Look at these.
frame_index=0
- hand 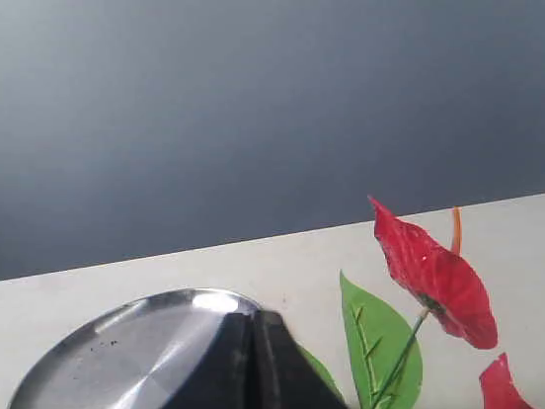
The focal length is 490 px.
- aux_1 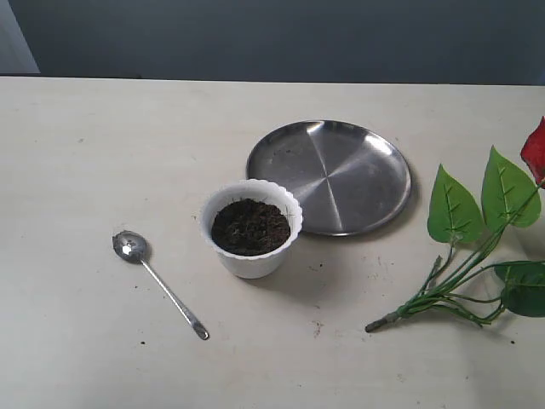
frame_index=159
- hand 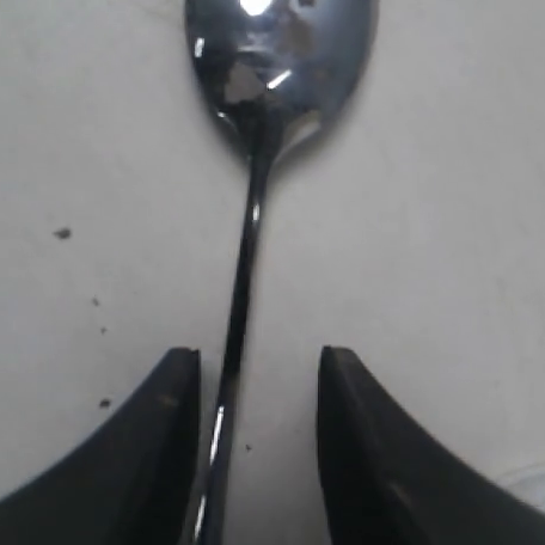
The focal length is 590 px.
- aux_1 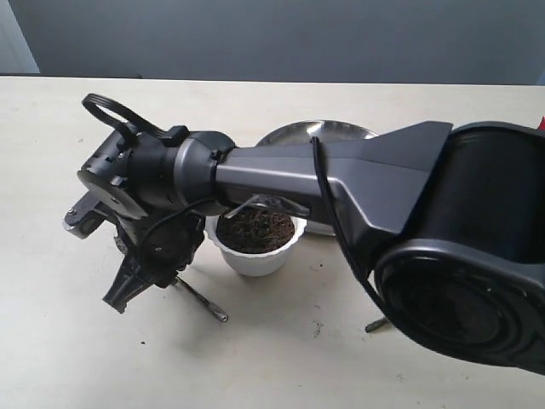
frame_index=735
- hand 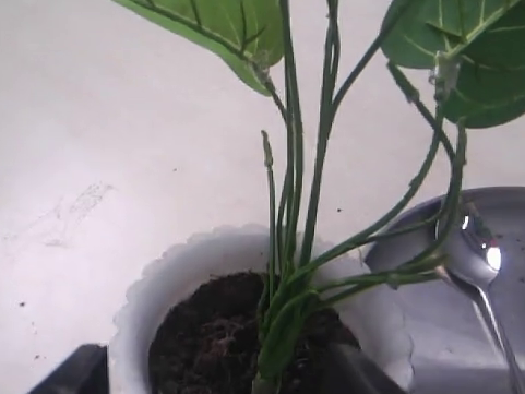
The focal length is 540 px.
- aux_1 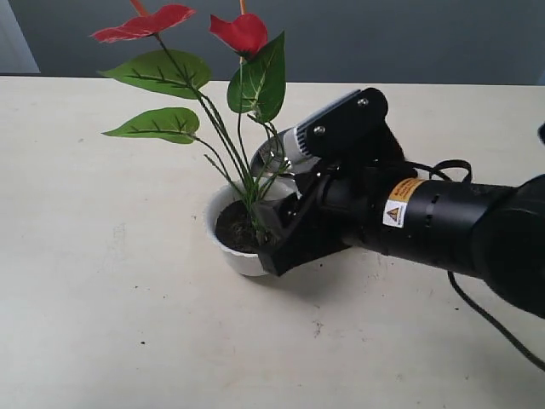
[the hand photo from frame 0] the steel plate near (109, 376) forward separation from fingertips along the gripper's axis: 29 cm
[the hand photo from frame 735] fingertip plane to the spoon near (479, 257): 22 cm
